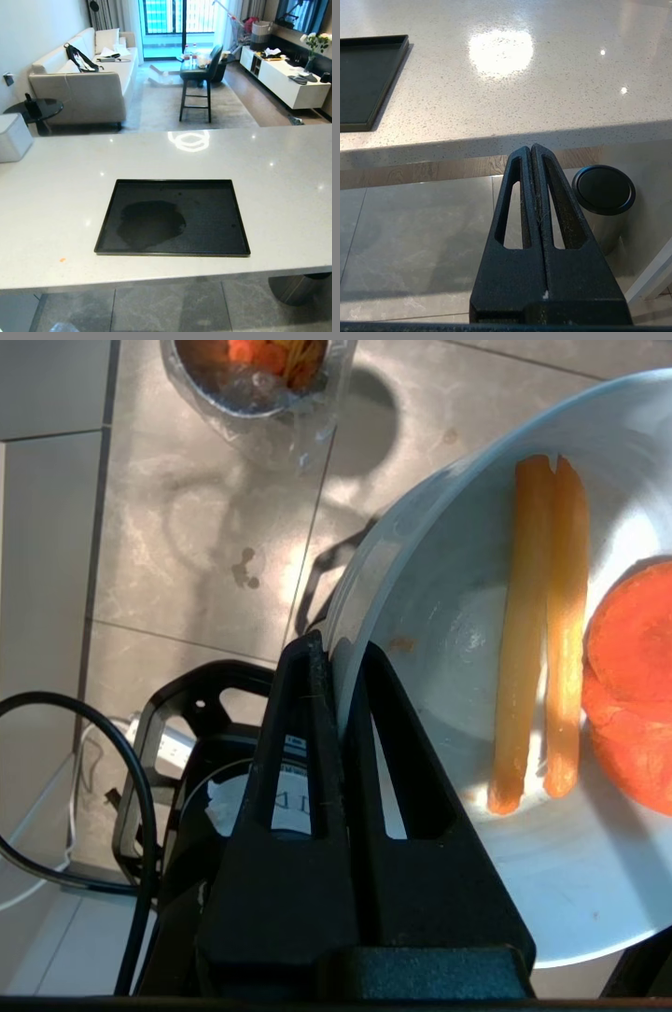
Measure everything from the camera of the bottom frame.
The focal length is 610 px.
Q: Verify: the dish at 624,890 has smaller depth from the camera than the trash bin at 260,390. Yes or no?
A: yes
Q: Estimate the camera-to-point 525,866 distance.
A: Roughly 21.1 cm.
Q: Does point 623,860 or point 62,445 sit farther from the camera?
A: The more distant is point 62,445.
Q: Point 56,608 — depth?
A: About 89.7 cm.
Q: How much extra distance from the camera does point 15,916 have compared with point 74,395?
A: Just about 21.2 cm.
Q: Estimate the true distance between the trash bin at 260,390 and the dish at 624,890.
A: Best guess: 75.0 cm.
